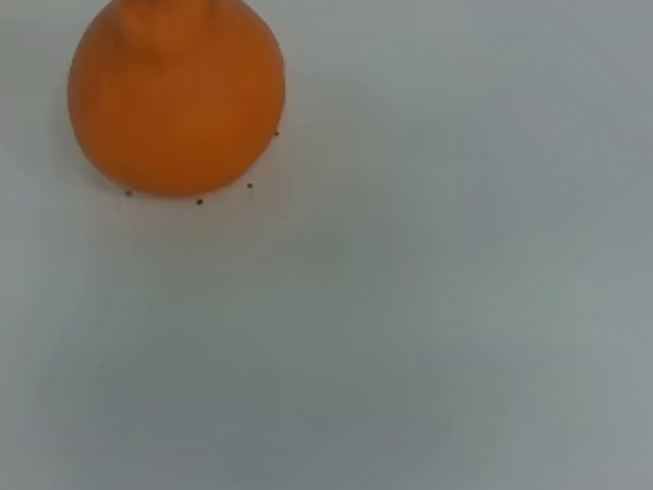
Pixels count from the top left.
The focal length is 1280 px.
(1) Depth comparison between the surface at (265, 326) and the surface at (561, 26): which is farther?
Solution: surface at (561, 26)
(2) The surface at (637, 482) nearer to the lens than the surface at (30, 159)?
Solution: yes
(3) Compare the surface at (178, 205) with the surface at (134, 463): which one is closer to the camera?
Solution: surface at (134, 463)
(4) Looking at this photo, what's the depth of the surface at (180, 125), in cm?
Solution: 46.5
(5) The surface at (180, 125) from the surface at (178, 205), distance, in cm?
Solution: 4.4
